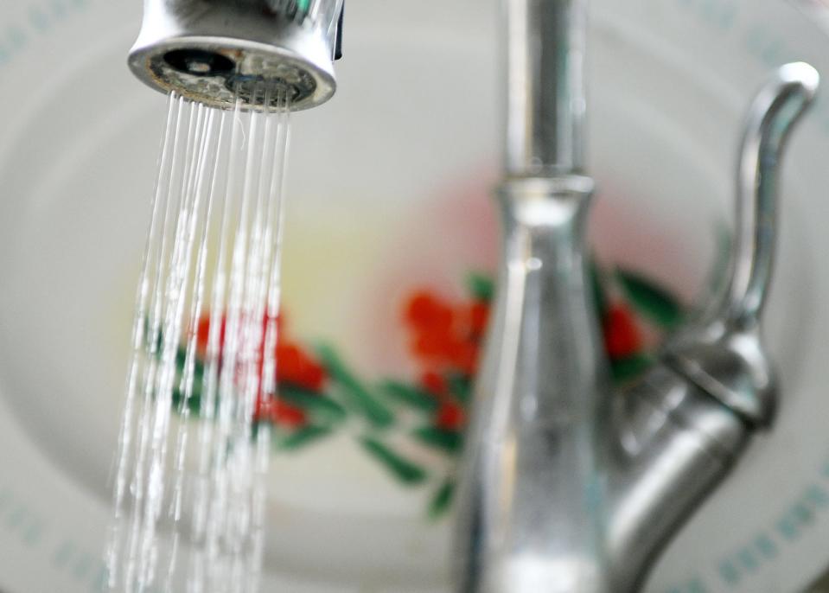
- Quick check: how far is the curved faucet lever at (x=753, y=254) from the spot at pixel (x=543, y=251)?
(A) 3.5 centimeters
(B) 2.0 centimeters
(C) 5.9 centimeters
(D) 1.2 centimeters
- (C) 5.9 centimeters
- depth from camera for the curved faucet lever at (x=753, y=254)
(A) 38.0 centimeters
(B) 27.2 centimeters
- (A) 38.0 centimeters
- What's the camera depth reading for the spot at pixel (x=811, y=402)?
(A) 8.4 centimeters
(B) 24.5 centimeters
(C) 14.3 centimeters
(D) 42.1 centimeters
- (D) 42.1 centimeters
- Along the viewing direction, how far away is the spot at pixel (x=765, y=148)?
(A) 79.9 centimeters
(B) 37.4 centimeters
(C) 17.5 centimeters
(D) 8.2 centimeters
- (B) 37.4 centimeters
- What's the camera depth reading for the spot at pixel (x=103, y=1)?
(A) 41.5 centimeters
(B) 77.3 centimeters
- (A) 41.5 centimeters
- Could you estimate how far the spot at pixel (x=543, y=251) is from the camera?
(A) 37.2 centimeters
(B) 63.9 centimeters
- (A) 37.2 centimeters
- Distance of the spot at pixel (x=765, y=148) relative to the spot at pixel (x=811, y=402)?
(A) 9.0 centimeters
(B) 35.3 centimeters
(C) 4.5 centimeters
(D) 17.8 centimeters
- (A) 9.0 centimeters
